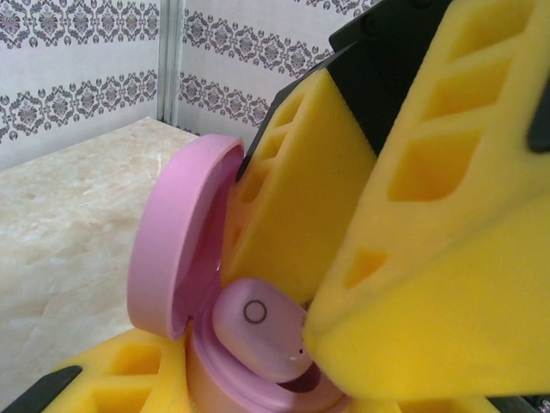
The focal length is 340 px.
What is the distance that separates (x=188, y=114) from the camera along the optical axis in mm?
843

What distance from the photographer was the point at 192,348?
2.61 inches

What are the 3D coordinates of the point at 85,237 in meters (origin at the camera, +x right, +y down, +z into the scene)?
(-0.242, 0.036, 0.442)

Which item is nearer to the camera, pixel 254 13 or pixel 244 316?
pixel 244 316

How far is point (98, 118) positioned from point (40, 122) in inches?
4.84

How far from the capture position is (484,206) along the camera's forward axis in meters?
0.033

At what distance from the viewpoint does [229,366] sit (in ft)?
0.207

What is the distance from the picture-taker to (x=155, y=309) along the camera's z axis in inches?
2.26

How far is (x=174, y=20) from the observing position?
0.731m

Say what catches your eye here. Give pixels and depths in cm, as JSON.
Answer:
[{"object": "bud", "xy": [259, 325], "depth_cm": 6.1}, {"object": "case", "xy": [172, 249], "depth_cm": 5.6}]

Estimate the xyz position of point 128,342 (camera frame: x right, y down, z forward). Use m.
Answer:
(-0.028, 0.027, 0.068)

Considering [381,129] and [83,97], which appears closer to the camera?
[381,129]

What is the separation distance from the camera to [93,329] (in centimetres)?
33.9

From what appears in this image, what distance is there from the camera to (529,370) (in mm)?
40

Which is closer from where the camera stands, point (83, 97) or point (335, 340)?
point (335, 340)

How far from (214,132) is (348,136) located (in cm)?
78.1

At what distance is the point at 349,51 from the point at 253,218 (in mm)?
55

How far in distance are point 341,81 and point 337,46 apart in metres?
0.020
